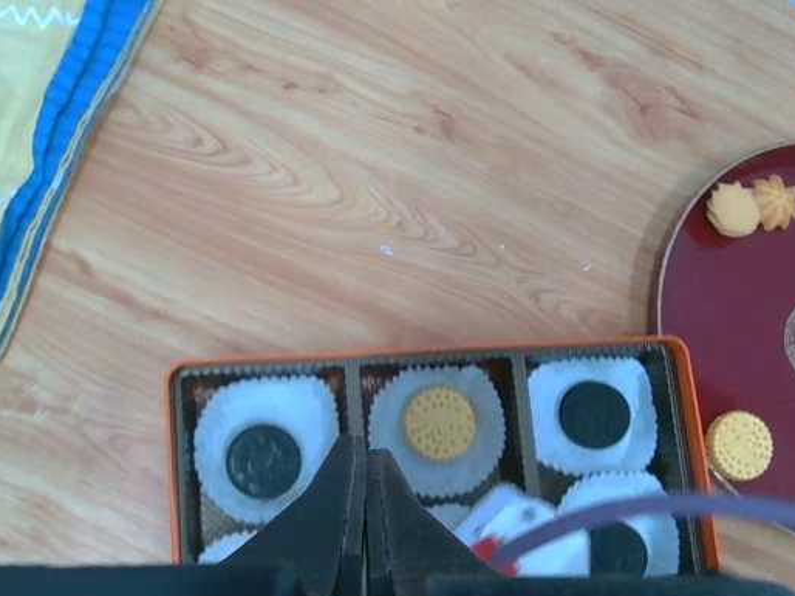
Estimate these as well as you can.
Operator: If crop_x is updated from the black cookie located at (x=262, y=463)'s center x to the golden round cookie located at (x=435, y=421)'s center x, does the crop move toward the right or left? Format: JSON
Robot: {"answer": "right"}
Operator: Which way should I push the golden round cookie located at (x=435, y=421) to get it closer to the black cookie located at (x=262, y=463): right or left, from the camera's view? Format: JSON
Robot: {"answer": "left"}
